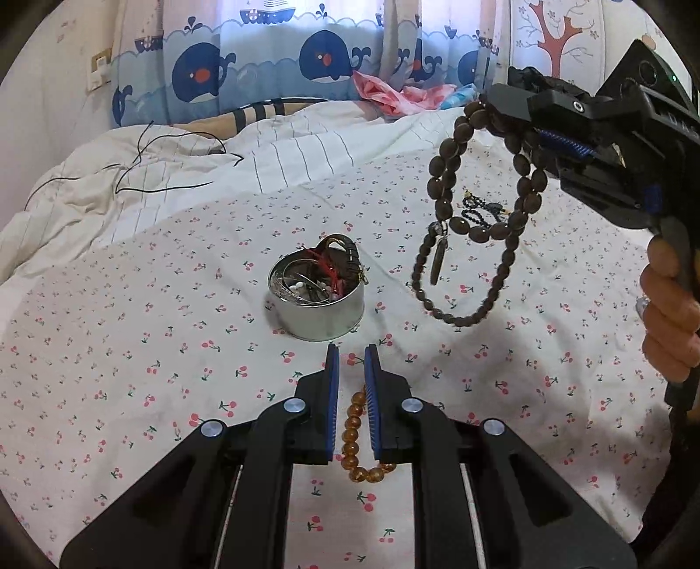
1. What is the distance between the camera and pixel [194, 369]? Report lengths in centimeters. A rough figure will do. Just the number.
21
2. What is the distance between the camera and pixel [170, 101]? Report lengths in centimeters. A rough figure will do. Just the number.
61
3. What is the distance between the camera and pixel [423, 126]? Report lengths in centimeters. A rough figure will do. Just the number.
69
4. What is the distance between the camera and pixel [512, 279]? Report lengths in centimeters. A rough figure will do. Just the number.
30
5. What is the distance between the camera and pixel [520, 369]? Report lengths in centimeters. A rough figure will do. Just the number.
22
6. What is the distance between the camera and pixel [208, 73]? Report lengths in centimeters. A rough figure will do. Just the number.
61
